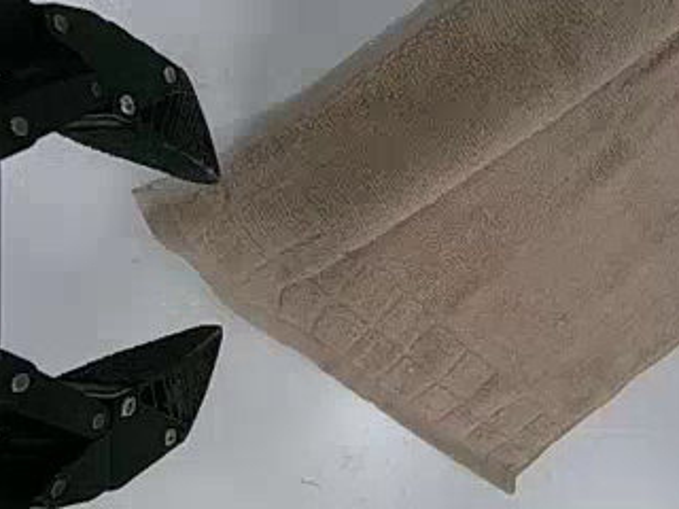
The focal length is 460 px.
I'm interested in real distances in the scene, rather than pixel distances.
Based on this photo, what's the distance between the point at 332,435 and the point at 542,378?
=> approx. 146 mm
Which one is deeper in the image, the point at 427,32 or the point at 366,278?
=> the point at 366,278
Okay, the point at 128,278 versus the point at 542,85: which one's closer to the camera?
=> the point at 542,85
is the point at 542,378 closer than 200 mm to the camera
=> no
Between the point at 665,274 and the point at 128,278, what's the distance?
=> approx. 314 mm
Can you estimate how far the point at 427,32 is from the point at 366,278?
=> approx. 128 mm
